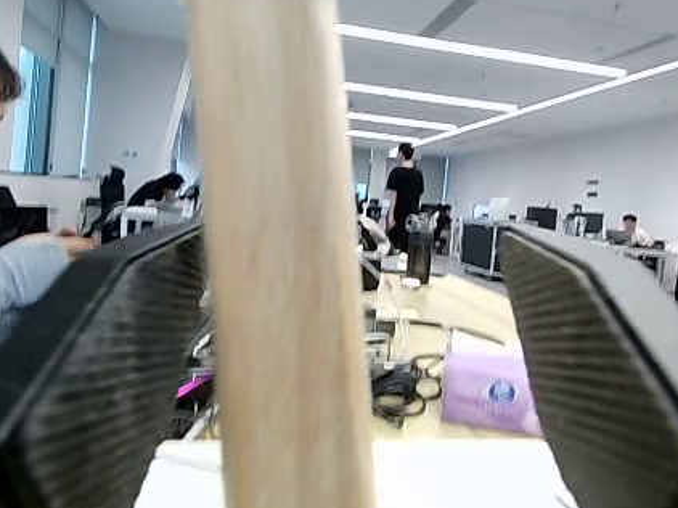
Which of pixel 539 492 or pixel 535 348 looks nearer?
pixel 535 348

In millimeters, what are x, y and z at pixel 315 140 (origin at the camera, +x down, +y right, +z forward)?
(-17, -3, 71)

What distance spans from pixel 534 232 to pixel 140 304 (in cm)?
6.5

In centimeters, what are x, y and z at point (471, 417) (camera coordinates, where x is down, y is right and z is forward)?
(17.4, 14.3, 53.0)

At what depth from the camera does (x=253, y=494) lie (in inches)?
2.68

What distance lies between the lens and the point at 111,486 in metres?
0.067

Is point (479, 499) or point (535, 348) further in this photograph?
point (479, 499)

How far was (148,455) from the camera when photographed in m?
0.077

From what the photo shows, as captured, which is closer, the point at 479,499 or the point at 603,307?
the point at 603,307

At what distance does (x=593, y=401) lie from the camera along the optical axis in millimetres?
64

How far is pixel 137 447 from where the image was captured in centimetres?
7.3

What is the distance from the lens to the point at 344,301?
2.76 inches

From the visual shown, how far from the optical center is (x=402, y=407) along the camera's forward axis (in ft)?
1.768

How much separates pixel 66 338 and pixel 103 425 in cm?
1.3

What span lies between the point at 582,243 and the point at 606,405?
0.025 metres

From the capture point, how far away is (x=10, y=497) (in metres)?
0.052

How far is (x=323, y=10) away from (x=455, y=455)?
0.445 m

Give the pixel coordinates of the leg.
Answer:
(286, 309)
